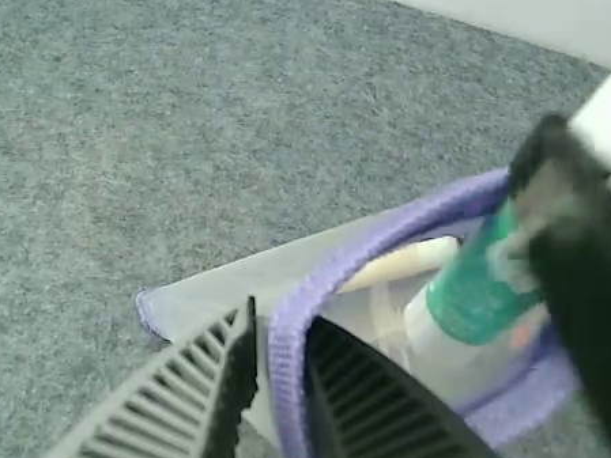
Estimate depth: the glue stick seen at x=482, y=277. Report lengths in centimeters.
14.8 cm
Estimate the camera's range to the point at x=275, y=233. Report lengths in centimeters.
33.7 cm
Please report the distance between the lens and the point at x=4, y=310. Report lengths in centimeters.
29.1 cm
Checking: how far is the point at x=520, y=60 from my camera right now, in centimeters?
43.4 cm
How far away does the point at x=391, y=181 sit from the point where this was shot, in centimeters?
36.7 cm
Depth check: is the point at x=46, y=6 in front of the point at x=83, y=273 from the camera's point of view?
Nope
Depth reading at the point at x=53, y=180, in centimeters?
32.4 cm
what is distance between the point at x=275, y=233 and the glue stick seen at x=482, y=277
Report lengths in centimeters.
19.8 cm
